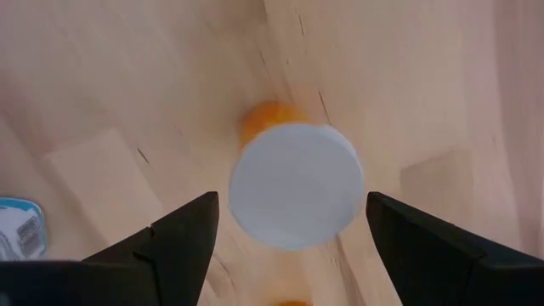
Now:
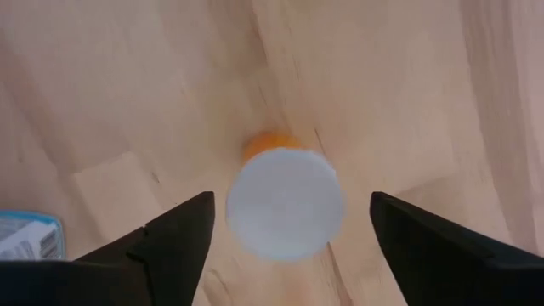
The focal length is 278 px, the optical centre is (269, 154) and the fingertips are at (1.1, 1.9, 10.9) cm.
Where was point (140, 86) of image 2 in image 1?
[116, 49]
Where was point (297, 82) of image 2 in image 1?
[301, 43]
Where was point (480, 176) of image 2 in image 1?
[493, 149]
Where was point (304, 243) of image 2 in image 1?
[312, 232]
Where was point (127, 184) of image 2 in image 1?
[112, 165]
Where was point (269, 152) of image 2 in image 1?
[277, 130]
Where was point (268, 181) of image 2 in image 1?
[275, 165]
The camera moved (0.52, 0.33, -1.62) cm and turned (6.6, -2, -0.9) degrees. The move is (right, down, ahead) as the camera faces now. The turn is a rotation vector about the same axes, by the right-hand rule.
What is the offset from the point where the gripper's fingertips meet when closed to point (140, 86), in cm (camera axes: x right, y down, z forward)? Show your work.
Same point in image 1: (116, 49)
Lens distortion: small
Without the rotation = (116, 49) rotated by (-6.6, 2, 0.9) degrees = (135, 84)
Parallax in x = 135 - 140 = -5 px, too small to triangulate
Depth by eye ≈ 15.4 cm
Right of the camera = (x - centre x) × depth / focal length = (140 - 269) × 15.4 / 278 = -7.1 cm
Down from the camera = (y - centre y) × depth / focal length = (86 - 154) × 15.4 / 278 = -3.8 cm
Offset = (right, down, depth) - fingertips = (-7.1, -3.8, 15.4) - (1.1, 1.9, 10.9) = (-8.2, -5.7, 4.5) cm
Between the fingers? no
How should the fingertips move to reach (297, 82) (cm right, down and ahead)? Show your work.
Same point in image 1: (301, 43)
Lens distortion: small
Without the rotation = (301, 43) rotated by (-6.6, 2, 0.9) degrees = (311, 79)
Parallax in x = 311 - 297 = 14 px
Pixels from centre = 311 - 269 = 42 px
Depth = (focal length × move right - pixels from centre × move ahead) / parallax = (278 × 0.52 - 42 × (-1.62)) / 14 = (144.56 - (-68.04)) / 14 = 212.6 / 14 = 15.2 cm
Right of the camera = (x - centre x) × depth / focal length = (297 - 269) × 15.2 / 278 = 1.5 cm
Down from the camera = (y - centre y) × depth / focal length = (82 - 154) × 15.2 / 278 = -3.9 cm
Offset = (right, down, depth) - fingertips = (1.5, -3.9, 15.2) - (1.1, 1.9, 10.9) = (0.4, -5.8, 4.3) cm
Between the fingers? no
